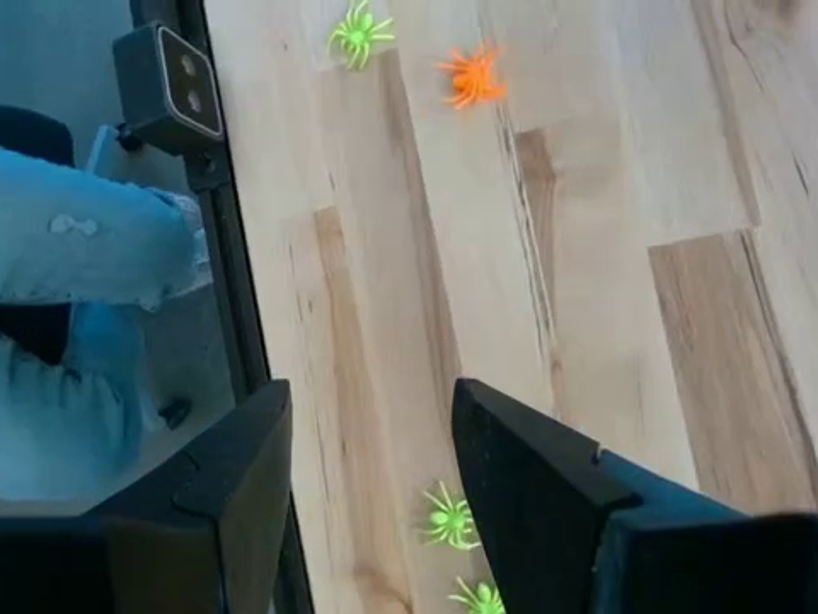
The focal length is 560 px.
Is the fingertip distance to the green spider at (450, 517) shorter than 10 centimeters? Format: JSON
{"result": false}
